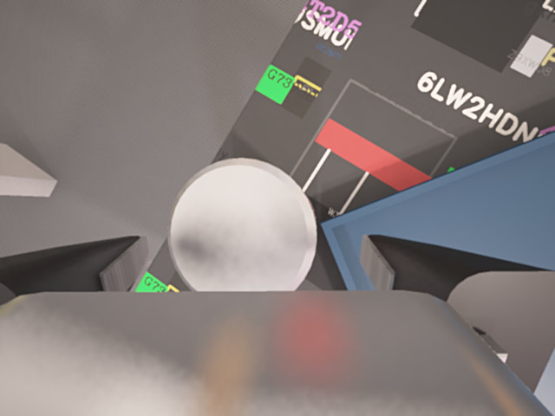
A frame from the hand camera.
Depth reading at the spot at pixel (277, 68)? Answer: From where the picture was taken, the spot at pixel (277, 68) is about 22.7 cm away.
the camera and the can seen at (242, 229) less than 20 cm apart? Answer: Yes.
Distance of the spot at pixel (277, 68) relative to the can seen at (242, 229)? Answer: Between the can seen at (242, 229) and the spot at pixel (277, 68), the distance is 17.2 cm.
